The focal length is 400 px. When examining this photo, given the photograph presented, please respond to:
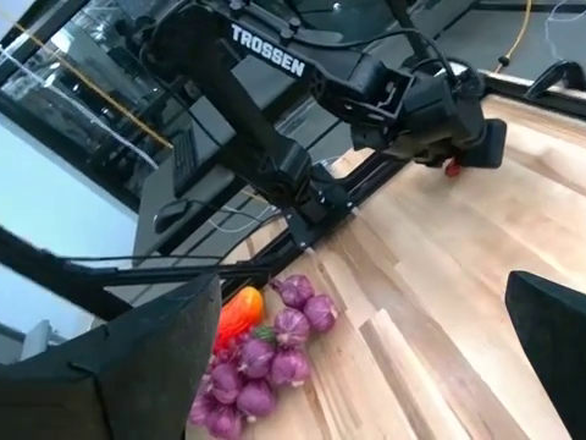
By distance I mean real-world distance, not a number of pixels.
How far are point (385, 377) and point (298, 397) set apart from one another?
5.05 inches

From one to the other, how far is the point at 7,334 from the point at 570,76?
6.748 ft

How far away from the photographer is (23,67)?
3183 mm

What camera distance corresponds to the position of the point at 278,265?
72.1 cm

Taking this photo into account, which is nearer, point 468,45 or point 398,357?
point 398,357

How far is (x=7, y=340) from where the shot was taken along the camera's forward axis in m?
1.685

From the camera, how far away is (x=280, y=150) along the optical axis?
614 millimetres

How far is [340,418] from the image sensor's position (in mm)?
456

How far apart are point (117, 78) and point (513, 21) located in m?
3.008

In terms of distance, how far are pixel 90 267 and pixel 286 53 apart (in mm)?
459

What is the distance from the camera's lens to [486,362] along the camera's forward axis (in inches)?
15.10

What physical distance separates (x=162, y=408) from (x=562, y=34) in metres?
2.669

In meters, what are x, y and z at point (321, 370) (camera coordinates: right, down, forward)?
(0.039, 0.199, 0.519)

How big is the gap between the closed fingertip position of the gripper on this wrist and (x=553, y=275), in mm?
384

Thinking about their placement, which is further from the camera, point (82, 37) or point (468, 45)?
point (82, 37)

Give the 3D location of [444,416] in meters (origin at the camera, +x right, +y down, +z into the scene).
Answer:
(0.152, 0.196, 0.379)

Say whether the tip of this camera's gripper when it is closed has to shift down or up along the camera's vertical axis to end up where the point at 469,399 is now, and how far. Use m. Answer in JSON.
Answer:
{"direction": "down", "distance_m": 0.159}

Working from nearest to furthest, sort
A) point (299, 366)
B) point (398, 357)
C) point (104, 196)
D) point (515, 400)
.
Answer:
point (515, 400), point (398, 357), point (299, 366), point (104, 196)

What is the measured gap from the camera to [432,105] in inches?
16.81

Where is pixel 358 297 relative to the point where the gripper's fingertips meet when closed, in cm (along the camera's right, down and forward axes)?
(7.3, 9.2, 45.3)

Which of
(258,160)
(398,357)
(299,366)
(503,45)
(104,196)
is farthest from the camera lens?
(104,196)

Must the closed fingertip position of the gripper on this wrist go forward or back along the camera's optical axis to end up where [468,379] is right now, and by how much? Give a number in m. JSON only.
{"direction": "forward", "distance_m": 0.278}

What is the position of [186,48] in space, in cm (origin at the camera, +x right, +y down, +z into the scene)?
(-12.7, -20.6, 48.8)

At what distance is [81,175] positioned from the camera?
3535 millimetres

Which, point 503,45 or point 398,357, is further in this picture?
point 503,45

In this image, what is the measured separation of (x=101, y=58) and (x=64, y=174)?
3.233 feet

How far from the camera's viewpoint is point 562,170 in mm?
464
